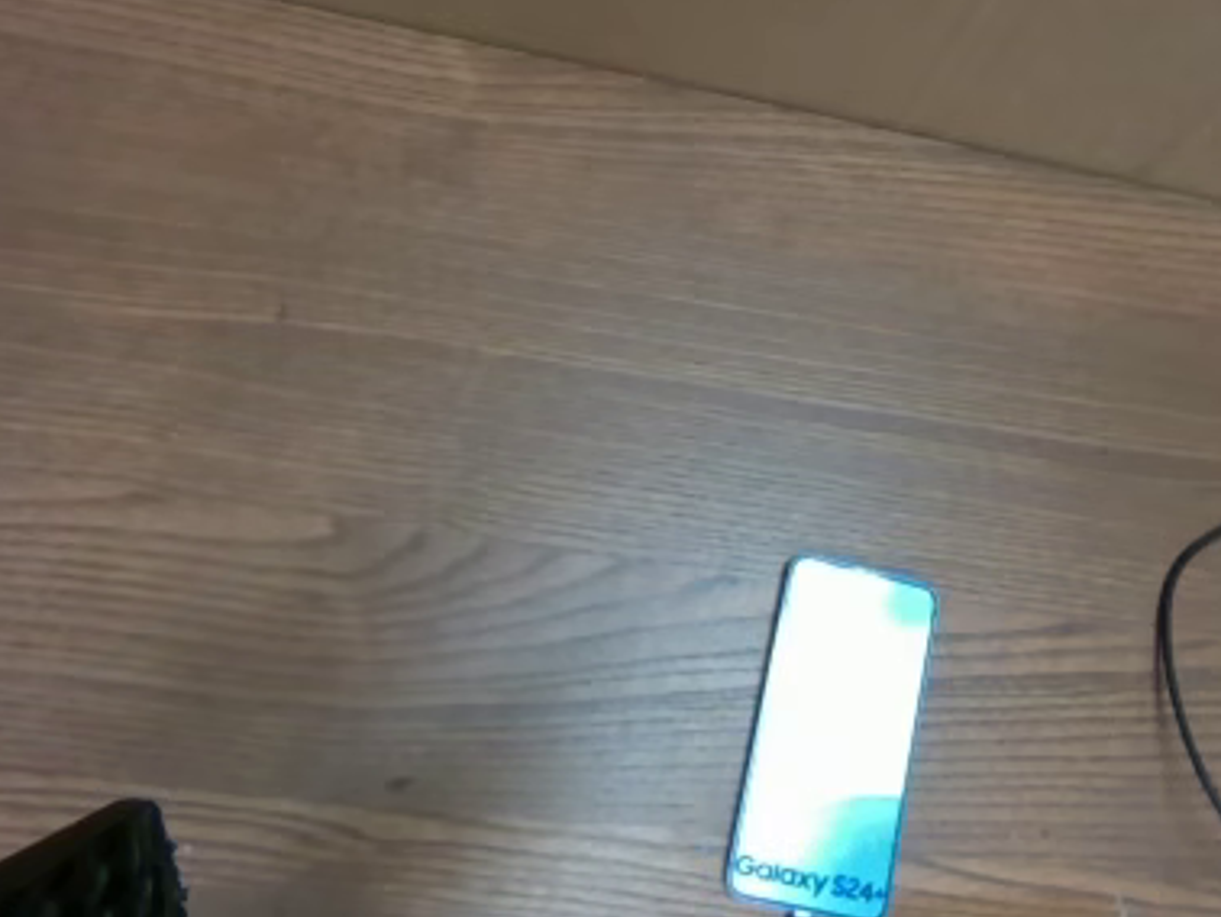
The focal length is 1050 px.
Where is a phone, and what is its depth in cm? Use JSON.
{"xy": [841, 699], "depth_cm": 49.1}
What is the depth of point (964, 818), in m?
0.498
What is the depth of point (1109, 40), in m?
0.498
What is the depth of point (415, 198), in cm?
51.0
